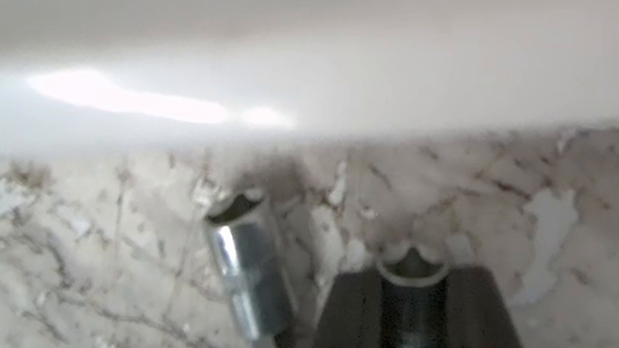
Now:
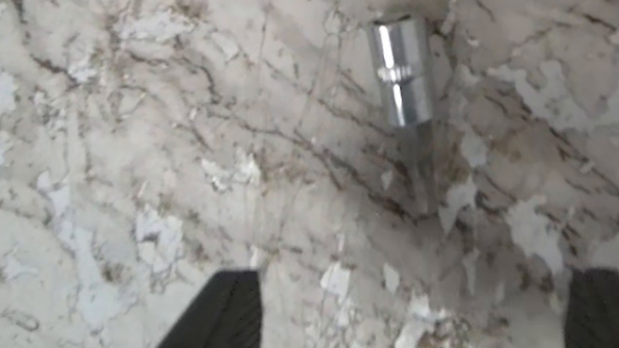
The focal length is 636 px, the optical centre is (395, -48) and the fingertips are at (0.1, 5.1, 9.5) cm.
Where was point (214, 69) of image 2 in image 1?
[63, 247]
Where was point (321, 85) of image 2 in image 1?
[191, 265]
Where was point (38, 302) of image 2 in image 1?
out of view
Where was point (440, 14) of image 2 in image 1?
[327, 182]
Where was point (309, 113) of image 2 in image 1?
[180, 297]
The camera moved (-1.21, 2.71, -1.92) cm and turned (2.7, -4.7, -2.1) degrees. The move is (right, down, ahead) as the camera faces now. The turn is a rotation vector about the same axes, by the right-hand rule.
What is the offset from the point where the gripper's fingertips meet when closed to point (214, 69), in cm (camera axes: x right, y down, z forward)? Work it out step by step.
Same point in image 1: (63, 247)
Lens distortion: small
With the camera's turn undone = (63, 247) rotated by (-2.7, 4.7, 2.1) degrees = (110, 260)
Disparity in y = 260 - 69 = 191 px
Pixels from centre = 260 - (-48) = 308 px
Depth = (focal length * move down - pixels from centre * move ahead) / disparity = (636 * 2.71 - 308 * (-1.92)) / 191 = (1723.56 - (-591.36)) / 191 = 2314.92 / 191 = 12.1 cm
Right of the camera = (x - centre x) * depth / focal length = (214 - 395) * 12.1 / 636 = -3.4 cm
Down from the camera = (y - centre y) * depth / focal length = (69 - (-48)) * 12.1 / 636 = 2.2 cm
Offset = (right, down, depth) - fingertips = (-3.4, 2.2, 12.1) - (0.1, 5.1, 9.5) = (-3.5, -2.9, 2.6) cm
Between the fingers? no
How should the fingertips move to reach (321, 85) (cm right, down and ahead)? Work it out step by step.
Same point in image 1: (191, 265)
Lens distortion: small
With the camera's turn undone = (191, 265) rotated by (-2.7, 4.7, 2.1) degrees = (231, 288)
Disparity in y = 288 - 85 = 203 px
Pixels from centre = 288 - (-48) = 336 px
Depth = (focal length * move down - pixels from centre * move ahead) / disparity = (636 * 2.71 - 336 * (-1.92)) / 203 = (1723.56 - (-645.12)) / 203 = 2368.68 / 203 = 11.7 cm
Right of the camera = (x - centre x) * depth / focal length = (321 - 395) * 11.7 / 636 = -1.4 cm
Down from the camera = (y - centre y) * depth / focal length = (85 - (-48)) * 11.7 / 636 = 2.4 cm
Offset = (right, down, depth) - fingertips = (-1.4, 2.4, 11.7) - (0.1, 5.1, 9.5) = (-1.5, -2.7, 2.2) cm
Between the fingers? no
